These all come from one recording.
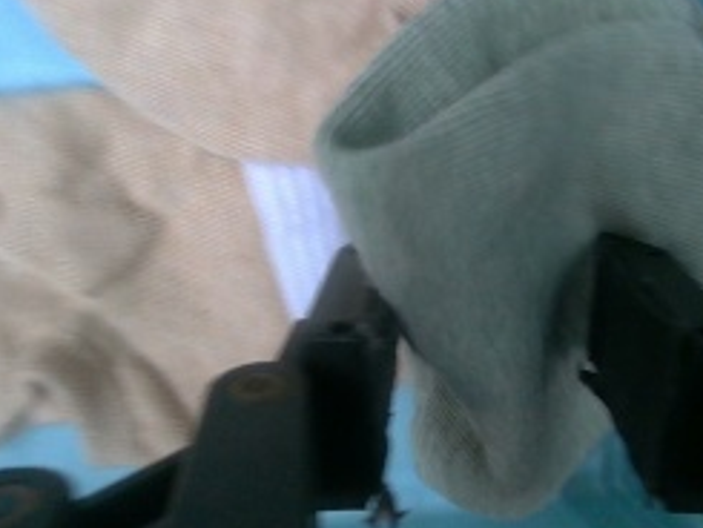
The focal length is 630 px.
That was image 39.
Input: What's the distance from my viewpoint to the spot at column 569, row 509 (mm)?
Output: 146 mm
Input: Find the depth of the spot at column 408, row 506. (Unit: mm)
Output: 154 mm
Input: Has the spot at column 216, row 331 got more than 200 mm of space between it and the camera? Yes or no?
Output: no
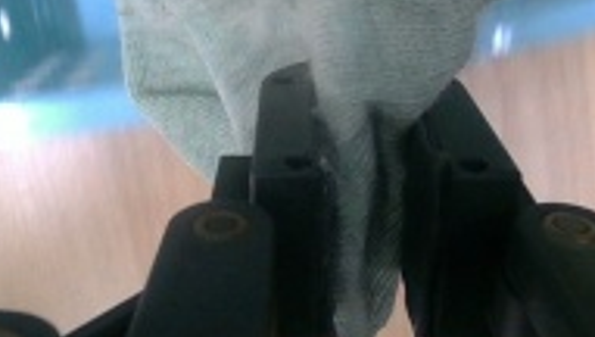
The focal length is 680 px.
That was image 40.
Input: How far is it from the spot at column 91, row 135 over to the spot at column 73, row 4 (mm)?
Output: 51 mm
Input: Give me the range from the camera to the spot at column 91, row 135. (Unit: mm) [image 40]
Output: 261 mm
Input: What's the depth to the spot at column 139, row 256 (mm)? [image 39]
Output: 135 mm
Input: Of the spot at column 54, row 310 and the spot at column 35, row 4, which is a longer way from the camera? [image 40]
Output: the spot at column 54, row 310
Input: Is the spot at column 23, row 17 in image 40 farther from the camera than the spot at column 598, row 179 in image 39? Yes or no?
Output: yes
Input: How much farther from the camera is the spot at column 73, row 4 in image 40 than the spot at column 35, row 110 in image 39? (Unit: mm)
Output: 116 mm
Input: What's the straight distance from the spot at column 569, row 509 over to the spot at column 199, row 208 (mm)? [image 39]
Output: 110 mm
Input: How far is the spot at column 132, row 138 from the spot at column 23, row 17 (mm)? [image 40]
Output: 61 mm
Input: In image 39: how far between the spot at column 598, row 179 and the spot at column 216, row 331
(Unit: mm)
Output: 91 mm
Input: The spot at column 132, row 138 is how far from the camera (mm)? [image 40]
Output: 263 mm
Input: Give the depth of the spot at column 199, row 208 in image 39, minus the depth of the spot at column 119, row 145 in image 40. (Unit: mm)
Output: -132 mm
